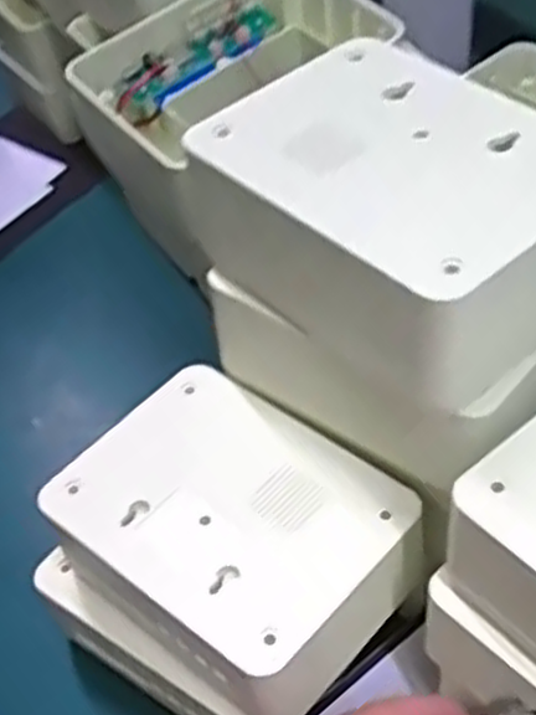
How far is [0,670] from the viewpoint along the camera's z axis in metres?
0.76

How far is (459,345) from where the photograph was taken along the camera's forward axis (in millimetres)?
294

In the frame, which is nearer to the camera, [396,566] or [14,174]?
[396,566]

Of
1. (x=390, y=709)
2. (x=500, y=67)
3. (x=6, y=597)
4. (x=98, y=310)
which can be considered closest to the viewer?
(x=390, y=709)

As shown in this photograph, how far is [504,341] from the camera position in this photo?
12.22 inches

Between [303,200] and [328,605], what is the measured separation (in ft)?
0.49

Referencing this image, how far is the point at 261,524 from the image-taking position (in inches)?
14.30

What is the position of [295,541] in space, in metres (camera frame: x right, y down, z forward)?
(0.011, 0.074, 0.355)

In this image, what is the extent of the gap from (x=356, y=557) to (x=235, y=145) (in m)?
0.16

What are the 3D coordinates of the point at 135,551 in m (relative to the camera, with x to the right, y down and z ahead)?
(-0.054, 0.079, 0.360)

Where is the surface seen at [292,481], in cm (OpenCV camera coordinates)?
(1.0, 5.2, 37.6)

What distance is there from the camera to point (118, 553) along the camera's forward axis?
361mm

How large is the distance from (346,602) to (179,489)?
3.52 inches

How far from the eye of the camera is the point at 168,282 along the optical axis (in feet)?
2.23

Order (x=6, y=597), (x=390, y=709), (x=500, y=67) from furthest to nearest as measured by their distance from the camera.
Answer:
(x=6, y=597)
(x=500, y=67)
(x=390, y=709)

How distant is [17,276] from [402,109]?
1.301 feet

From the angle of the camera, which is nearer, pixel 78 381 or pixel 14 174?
pixel 78 381

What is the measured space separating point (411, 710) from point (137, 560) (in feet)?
0.41

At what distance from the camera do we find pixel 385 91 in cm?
35.9

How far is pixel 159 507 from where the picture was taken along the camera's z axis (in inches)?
14.75

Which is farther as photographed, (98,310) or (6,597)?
(6,597)

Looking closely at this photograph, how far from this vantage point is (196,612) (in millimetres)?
337

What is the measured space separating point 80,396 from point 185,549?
342 mm
